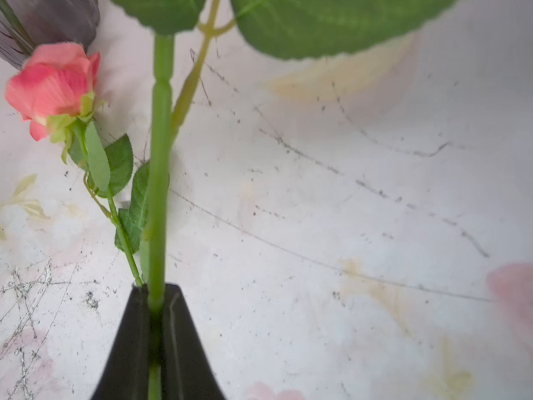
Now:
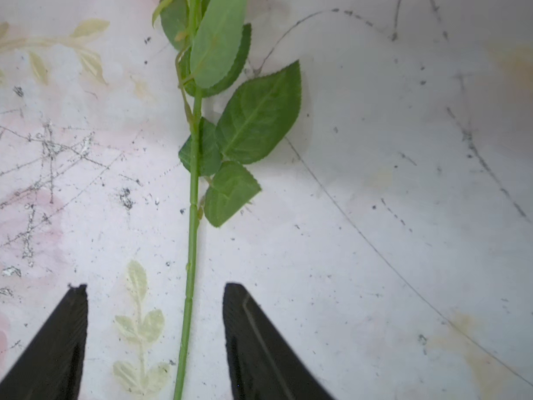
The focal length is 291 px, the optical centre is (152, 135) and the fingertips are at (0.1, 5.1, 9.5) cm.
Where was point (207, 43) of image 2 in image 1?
[94, 162]
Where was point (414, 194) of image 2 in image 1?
[272, 192]
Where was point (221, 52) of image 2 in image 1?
[102, 164]
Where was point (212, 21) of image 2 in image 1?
[90, 149]
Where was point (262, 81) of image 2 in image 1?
[145, 165]
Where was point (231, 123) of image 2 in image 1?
[136, 204]
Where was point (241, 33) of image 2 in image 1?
[106, 148]
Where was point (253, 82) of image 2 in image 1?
[141, 169]
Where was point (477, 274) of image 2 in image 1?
[338, 225]
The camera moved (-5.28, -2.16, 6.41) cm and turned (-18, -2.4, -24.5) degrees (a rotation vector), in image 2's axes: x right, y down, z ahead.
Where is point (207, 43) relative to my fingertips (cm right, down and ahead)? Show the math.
Same point in image 1: (94, 162)
Lens distortion: small
With the camera's turn undone = (94, 162) rotated by (18, 2.4, 24.5) degrees = (118, 47)
Parallax in x = 118 - 207 = -89 px
Pixels from centre = 118 - 152 = -34 px
Depth = (focal length * move right - pixels from centre * move ahead) / parallax = (291 * (-5.28) - (-34) * 6.41) / (-89) = (-1536.48 - (-217.94)) / (-89) = -1318.54 / (-89) = 14.8 cm
Right of the camera ~ 2.8 cm
Down from the camera ~ -4.4 cm
From the fingertips = (right, down, depth) - fingertips = (2.8, -4.4, 14.8) - (0.1, 5.1, 9.5) = (2.7, -9.5, 5.3) cm
Between the fingers? no
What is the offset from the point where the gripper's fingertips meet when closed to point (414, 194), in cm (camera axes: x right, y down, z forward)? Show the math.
Same point in image 1: (272, 192)
Lens distortion: small
With the camera's turn undone = (272, 192) rotated by (18, 2.4, 24.5) degrees = (267, 149)
Parallax in x = 267 - 414 = -147 px
Pixels from centre = 267 - 152 = 115 px
Depth = (focal length * move right - pixels from centre * move ahead) / parallax = (291 * (-5.28) - 115 * 6.41) / (-147) = (-1536.48 - 737.15) / (-147) = -2273.63 / (-147) = 15.5 cm
Right of the camera ~ 14.0 cm
Down from the camera ~ 2.9 cm
From the fingertips = (right, down, depth) - fingertips = (14.0, 2.9, 15.5) - (0.1, 5.1, 9.5) = (13.9, -2.2, 6.0) cm
Between the fingers? no
